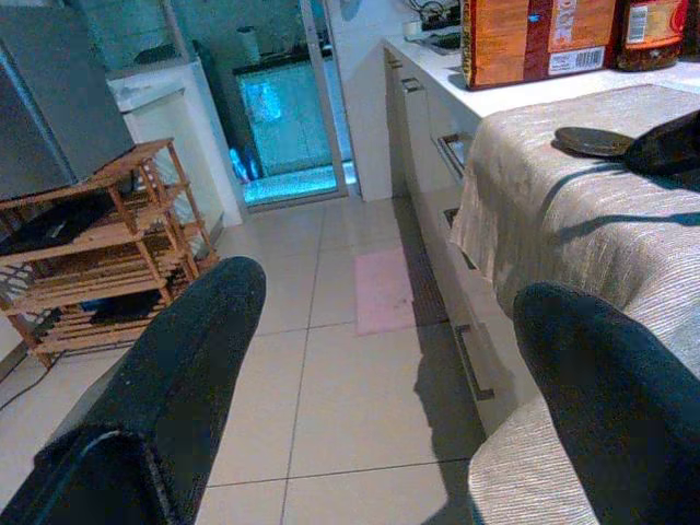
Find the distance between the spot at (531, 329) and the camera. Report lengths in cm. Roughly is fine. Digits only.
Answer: 10
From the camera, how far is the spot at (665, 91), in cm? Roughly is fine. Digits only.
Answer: 43
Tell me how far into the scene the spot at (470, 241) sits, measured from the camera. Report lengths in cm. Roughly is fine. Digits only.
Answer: 50
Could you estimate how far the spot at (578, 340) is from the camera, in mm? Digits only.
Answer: 79
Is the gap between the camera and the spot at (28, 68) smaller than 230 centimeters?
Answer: Yes
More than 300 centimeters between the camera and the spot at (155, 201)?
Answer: No
